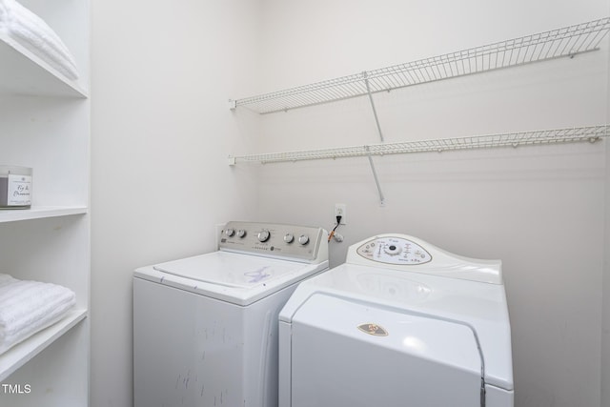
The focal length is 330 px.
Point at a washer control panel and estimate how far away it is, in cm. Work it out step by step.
Pixel: (274, 240)
Endpoints: (220, 235), (325, 243)
Size in pixels = sqrt((325 - 220)^2 + (243 - 235)^2) = 105 px
True size: about 56.2 cm
Depth = focal length * true size / size in pixels = 330 * 56.2 / 105 = 176.6 cm
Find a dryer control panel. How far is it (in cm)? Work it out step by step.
Pixel: (421, 258)
Endpoints: (351, 247), (501, 272)
Size in pixels = sqrt((501 - 351)^2 + (272 - 247)^2) = 152 px
True size: about 70.6 cm
Depth = focal length * true size / size in pixels = 330 * 70.6 / 152 = 153.3 cm
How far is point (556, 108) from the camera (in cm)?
149.1
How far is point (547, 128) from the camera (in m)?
1.499
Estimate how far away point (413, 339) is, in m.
1.024
